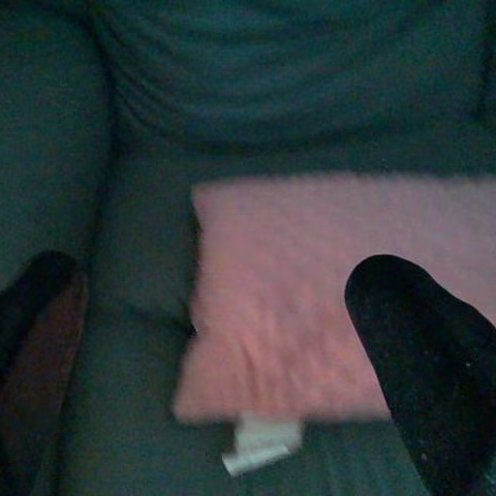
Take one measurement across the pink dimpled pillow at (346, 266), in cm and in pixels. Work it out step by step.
True size ≈ 20.7 cm
Opposite edges: (346, 174), (346, 419)
Size in the image = 419 − 174 = 245 px
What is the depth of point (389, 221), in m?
0.33
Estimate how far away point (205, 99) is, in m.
0.52
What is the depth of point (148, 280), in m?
0.42
